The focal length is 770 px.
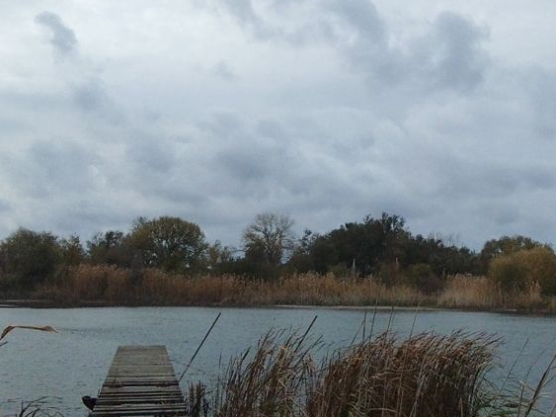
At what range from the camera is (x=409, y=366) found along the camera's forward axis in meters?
6.68

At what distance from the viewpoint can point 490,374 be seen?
11.3 m

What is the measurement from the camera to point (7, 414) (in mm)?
10508

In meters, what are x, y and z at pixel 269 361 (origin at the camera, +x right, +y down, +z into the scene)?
(-0.08, 1.39, 7.08)

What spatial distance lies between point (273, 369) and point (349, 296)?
2704 cm

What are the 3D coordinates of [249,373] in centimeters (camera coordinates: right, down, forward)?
(-25, 144, 681)

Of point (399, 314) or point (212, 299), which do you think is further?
point (212, 299)

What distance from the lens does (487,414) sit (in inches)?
255

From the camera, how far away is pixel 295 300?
35259 millimetres

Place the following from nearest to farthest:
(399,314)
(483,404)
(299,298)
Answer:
(483,404)
(399,314)
(299,298)

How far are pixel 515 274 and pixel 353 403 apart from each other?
1323 inches

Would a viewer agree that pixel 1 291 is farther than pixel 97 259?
No

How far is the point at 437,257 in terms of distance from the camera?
49.9 m

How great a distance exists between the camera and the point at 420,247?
2004 inches

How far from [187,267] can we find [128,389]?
4237 cm

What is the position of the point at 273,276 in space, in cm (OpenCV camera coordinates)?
(-25, 370, 4238)

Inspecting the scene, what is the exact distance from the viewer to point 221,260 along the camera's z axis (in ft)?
161

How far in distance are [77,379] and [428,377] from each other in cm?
880

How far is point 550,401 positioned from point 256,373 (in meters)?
5.05

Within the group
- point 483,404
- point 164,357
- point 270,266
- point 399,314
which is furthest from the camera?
point 270,266

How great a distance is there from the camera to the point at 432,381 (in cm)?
692

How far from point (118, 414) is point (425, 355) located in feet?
10.6

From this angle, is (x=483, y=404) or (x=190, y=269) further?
(x=190, y=269)
